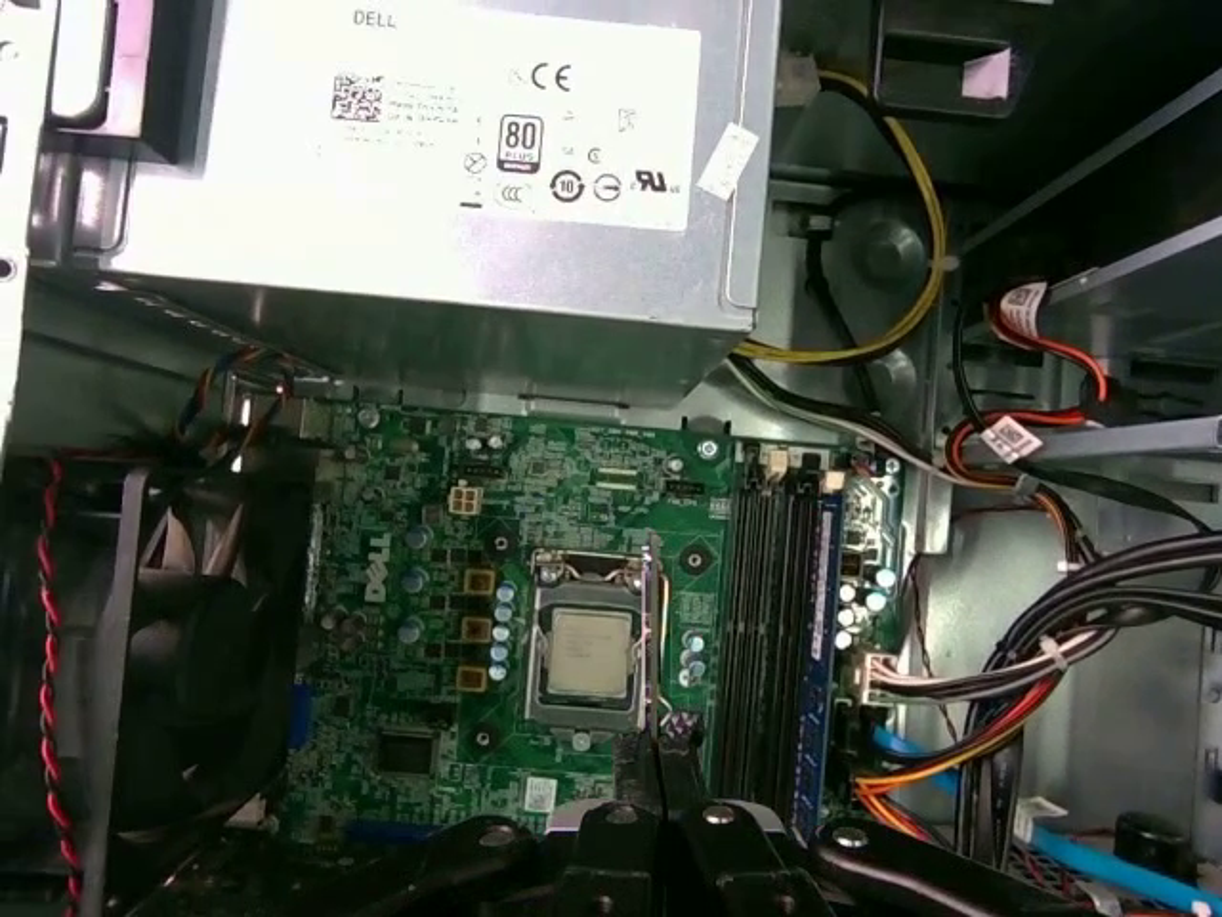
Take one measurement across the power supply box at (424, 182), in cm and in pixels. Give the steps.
Physical size ≈ 13.6 cm
Endpoints: (94, 158), (764, 207)
Size in pixels = √((764 − 94)² + (207 − 158)²) = 672 px
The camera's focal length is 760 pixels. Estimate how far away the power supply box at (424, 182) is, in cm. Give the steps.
Distance from the camera = focal length × physical size ÷ size in pixels = 760 × 13.6 ÷ 672 = 15.4 cm
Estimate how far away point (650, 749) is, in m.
0.142
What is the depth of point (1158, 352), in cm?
28.7
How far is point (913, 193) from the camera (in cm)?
30.7
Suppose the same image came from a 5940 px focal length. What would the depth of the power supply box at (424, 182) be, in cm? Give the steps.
Distance from the camera = focal length × physical size ÷ size in pixels = 5940 × 13.6 ÷ 672 = 120.2 cm
